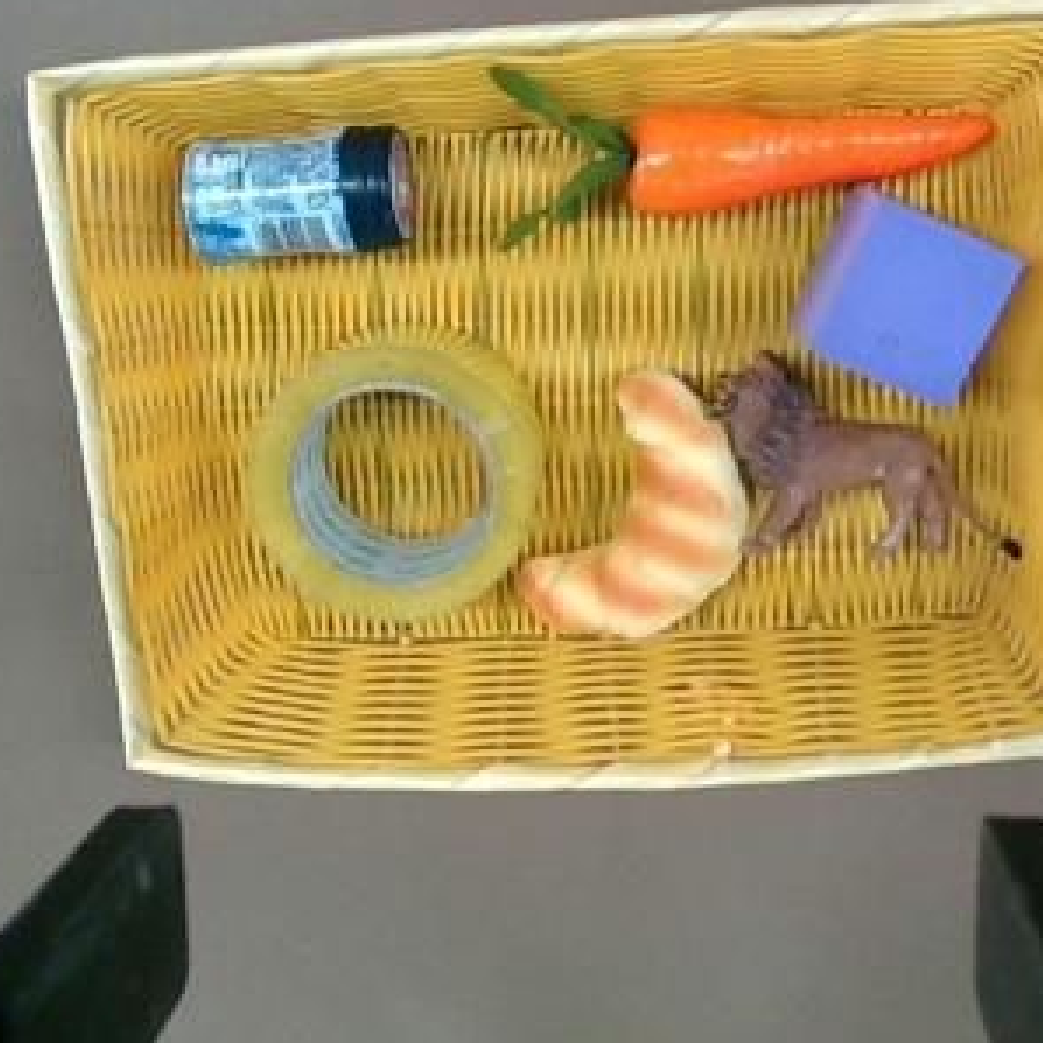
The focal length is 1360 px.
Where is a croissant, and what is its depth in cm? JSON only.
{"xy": [645, 516], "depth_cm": 54.6}
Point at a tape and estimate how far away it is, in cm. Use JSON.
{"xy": [393, 484], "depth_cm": 57.6}
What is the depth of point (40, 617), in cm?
59.2
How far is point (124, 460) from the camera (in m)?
0.53
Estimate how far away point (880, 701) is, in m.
0.55
